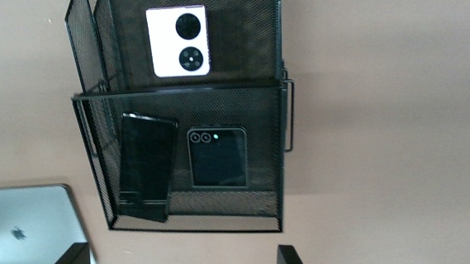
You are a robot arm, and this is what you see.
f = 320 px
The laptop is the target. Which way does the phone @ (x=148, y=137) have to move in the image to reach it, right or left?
left

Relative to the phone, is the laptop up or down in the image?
down

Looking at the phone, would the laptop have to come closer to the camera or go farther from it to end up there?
closer

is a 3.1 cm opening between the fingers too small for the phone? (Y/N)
Y

